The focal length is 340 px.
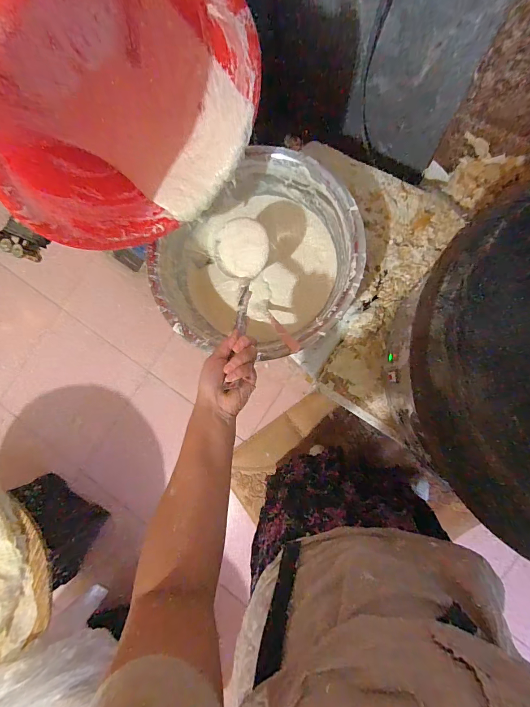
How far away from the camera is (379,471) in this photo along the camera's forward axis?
1.025 meters

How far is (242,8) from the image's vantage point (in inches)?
14.59

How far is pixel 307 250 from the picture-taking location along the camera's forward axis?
70.8 centimetres

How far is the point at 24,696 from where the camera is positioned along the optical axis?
0.746 metres

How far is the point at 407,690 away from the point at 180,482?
0.268 metres

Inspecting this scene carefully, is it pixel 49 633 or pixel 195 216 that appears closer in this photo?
pixel 195 216

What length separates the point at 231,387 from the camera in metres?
0.448

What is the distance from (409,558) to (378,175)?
719 mm

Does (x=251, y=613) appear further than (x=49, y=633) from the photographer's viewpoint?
No

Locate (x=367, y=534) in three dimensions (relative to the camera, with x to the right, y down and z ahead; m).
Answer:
(0.166, 0.293, 0.549)

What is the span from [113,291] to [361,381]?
94.2 cm

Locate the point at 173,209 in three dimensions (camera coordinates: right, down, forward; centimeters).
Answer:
(-15.6, -24.6, 58.0)

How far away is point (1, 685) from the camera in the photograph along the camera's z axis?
728mm

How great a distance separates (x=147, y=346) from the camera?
1.255 m

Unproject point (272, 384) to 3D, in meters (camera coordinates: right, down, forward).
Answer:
(0.028, 0.112, 1.221)

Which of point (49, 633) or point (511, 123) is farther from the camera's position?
point (49, 633)

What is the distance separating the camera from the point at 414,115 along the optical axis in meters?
0.738

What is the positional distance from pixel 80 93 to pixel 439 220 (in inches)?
27.63

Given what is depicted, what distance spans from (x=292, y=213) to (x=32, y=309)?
1.387 metres

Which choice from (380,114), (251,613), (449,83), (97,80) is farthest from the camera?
(380,114)

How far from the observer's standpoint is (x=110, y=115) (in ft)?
2.014

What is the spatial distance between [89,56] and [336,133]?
1.889 feet

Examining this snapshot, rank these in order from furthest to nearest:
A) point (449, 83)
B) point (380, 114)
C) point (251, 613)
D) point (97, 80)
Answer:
1. point (380, 114)
2. point (449, 83)
3. point (97, 80)
4. point (251, 613)
